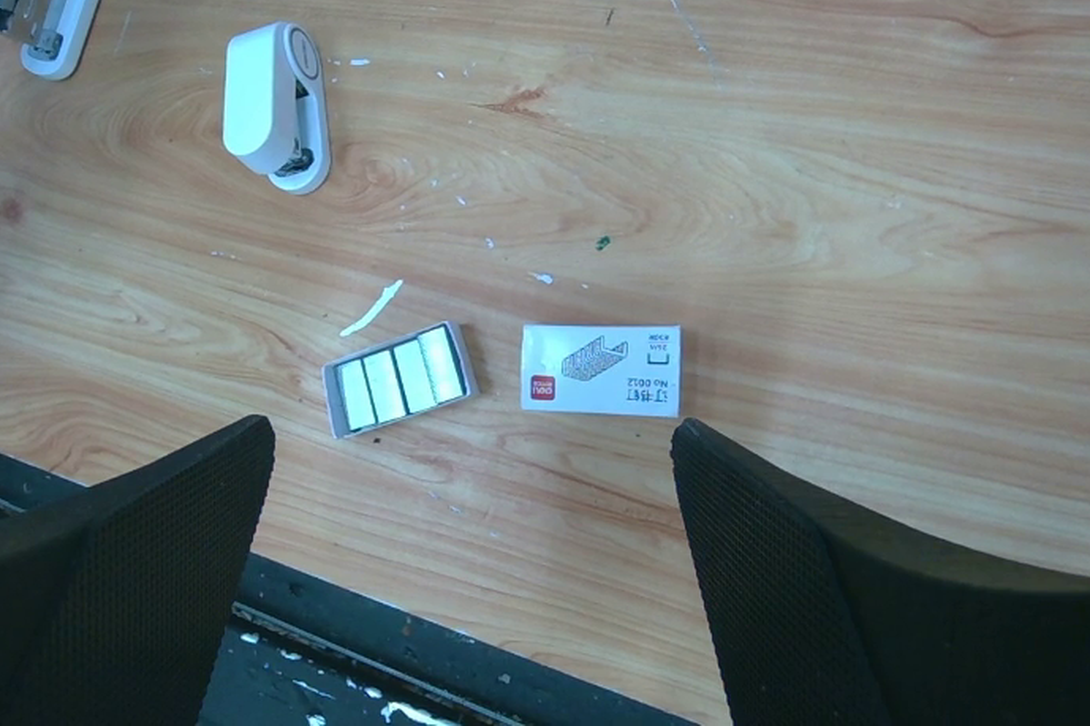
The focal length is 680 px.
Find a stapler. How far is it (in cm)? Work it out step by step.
Location: (277, 136)
Endpoints: (267, 26), (279, 187)
Apparent size = √((279 - 267)² + (187 - 26)²) = 161 px
True size ≈ 6.2 cm
Depth = focal length × true size / apparent size = 680 × 6.2 / 161 = 26.2 cm
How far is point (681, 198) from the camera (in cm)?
24.6
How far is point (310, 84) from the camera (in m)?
0.28
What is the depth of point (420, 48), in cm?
28.0
